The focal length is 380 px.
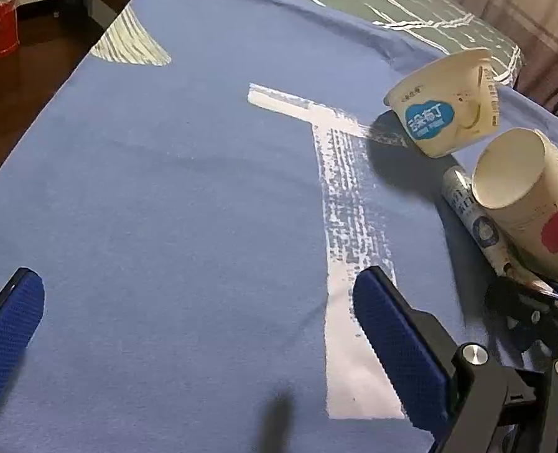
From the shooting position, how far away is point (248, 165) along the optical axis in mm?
205

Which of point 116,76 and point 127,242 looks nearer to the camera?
point 127,242

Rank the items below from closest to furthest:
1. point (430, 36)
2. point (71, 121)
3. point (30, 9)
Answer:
point (71, 121) < point (430, 36) < point (30, 9)

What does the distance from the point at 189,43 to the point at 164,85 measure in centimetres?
6.3

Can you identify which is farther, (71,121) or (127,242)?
(71,121)

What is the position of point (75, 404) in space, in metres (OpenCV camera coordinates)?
(-0.065, 0.065, 0.108)

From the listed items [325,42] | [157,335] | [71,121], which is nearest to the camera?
[157,335]

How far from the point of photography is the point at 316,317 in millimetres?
165

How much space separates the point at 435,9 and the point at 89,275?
193.9cm

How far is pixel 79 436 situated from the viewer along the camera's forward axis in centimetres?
10.2

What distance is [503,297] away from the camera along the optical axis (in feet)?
0.604

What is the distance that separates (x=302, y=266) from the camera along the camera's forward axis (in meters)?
0.178

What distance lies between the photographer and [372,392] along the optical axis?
0.151 m

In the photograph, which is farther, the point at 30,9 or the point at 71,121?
the point at 30,9

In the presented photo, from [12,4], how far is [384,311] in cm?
176.4

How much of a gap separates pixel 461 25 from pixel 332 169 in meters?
1.808

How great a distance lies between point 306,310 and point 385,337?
0.219 ft

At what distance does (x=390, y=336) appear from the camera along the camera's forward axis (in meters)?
0.098

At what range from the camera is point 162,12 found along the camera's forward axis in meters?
0.269

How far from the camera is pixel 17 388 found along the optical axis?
0.102m

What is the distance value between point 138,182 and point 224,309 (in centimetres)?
7.4

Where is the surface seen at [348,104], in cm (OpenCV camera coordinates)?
(5.6, -9.1, 28.1)

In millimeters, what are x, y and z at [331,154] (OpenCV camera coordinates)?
(34, -44, 236)
